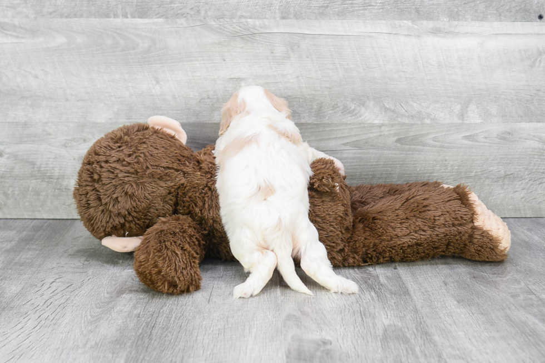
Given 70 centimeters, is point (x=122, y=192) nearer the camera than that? no
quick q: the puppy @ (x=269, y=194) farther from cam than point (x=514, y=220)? no
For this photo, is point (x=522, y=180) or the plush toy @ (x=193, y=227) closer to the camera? plush toy @ (x=193, y=227)
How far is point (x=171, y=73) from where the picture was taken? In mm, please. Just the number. 1150
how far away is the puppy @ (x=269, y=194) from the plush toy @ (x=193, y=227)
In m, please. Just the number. 0.138
